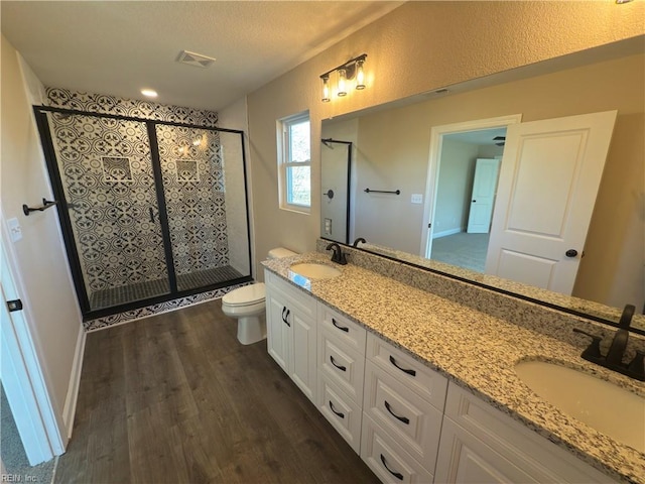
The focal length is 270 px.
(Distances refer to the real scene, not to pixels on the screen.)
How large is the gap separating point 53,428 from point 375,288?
189 cm

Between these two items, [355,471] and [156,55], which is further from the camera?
[156,55]

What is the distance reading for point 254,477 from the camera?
1.35 m

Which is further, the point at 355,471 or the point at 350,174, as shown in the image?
the point at 350,174

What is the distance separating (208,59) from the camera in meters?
2.09

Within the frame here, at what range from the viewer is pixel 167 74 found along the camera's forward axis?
236 centimetres

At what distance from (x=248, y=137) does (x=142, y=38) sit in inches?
55.7

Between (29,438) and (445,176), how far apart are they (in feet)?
8.55

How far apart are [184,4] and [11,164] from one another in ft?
4.34

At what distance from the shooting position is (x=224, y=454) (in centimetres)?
146

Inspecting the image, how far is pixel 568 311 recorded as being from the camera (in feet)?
3.45

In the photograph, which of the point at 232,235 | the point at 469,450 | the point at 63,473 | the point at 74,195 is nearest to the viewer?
the point at 469,450

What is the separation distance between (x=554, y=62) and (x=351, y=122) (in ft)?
3.67

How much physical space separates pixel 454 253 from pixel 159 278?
362 centimetres

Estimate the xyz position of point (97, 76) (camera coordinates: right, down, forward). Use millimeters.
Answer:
(-2030, -1494, 2395)

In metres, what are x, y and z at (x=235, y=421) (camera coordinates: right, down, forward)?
(-0.54, 1.12, 1.65)

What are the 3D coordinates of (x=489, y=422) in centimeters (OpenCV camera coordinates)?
(51, 55, 81)

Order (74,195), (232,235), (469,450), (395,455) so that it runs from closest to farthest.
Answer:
(469,450), (395,455), (74,195), (232,235)

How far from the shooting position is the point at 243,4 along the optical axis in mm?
1451

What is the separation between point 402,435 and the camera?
3.63 ft

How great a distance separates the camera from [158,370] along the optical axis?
209 centimetres

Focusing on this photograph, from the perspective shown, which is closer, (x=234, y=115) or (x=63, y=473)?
(x=63, y=473)

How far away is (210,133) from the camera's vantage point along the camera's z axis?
11.6 ft
